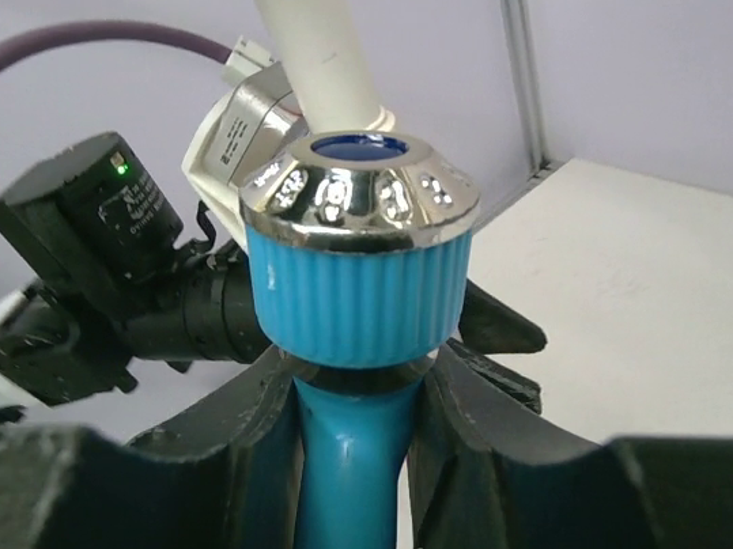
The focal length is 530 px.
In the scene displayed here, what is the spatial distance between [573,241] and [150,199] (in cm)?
69.3

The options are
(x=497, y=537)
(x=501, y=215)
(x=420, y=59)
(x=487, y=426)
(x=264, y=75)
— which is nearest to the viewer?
(x=497, y=537)

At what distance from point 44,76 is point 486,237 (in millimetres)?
640

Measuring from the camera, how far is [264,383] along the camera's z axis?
0.321ft

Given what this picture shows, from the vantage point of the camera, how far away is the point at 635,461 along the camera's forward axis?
0.034m

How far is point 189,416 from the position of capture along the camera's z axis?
83 mm

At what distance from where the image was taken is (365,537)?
0.103 m

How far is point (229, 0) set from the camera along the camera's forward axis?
60.5cm

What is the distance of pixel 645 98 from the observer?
30.43 inches

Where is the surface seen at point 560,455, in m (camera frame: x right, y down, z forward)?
(0.014, 0.013, 0.038)

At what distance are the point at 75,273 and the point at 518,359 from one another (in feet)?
1.812

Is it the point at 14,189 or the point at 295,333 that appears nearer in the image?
the point at 295,333

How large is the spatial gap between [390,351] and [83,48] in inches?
23.42

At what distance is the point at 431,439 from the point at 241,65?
18.1cm

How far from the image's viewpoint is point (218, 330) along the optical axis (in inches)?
9.91

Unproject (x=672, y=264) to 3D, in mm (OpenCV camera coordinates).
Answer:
(405, -13, 699)

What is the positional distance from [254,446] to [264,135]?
0.145 meters

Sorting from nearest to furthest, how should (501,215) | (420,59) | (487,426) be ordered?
(487,426), (420,59), (501,215)

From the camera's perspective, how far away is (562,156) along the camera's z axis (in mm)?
969

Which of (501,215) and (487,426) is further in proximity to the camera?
(501,215)

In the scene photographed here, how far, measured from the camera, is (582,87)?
84.6cm

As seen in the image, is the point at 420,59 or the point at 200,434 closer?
the point at 200,434

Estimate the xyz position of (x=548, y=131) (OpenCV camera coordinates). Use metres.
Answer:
(0.330, -0.260, 0.959)
